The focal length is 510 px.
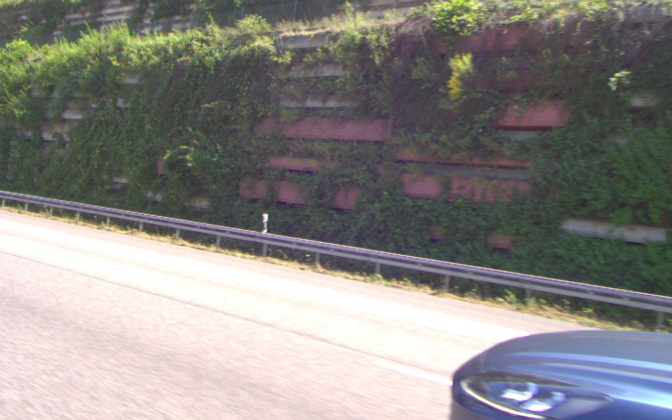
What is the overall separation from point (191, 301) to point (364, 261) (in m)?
6.93

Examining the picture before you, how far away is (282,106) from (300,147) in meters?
2.26

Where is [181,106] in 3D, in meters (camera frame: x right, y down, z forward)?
(-7.03, -4.52, 23.41)

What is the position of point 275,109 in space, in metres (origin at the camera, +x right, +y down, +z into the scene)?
(-2.46, -3.88, 20.75)

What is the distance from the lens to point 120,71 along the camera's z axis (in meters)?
26.6

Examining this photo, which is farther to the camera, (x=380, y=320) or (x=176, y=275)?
(x=176, y=275)

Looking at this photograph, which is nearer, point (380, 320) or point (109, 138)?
point (380, 320)

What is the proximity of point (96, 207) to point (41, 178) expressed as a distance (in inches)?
235

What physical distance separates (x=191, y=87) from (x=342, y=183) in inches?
374

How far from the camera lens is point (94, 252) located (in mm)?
12241

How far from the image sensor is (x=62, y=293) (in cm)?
708

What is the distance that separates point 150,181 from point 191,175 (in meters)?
2.58

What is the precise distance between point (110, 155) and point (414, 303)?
1970cm

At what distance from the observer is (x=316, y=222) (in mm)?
17894

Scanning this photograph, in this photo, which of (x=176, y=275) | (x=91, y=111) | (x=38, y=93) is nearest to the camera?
(x=176, y=275)

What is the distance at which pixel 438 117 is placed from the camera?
17.2 m

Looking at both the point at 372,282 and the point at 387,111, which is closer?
the point at 372,282

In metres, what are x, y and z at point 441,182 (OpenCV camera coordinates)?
(3.41, -0.85, 16.58)

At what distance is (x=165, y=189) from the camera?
22.6m

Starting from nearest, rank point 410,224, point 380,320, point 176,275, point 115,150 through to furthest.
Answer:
1. point 380,320
2. point 176,275
3. point 410,224
4. point 115,150

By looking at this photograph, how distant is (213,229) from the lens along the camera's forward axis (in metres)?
17.0

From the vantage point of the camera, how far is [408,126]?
58.4 feet

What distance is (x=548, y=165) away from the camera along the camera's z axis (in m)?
15.1
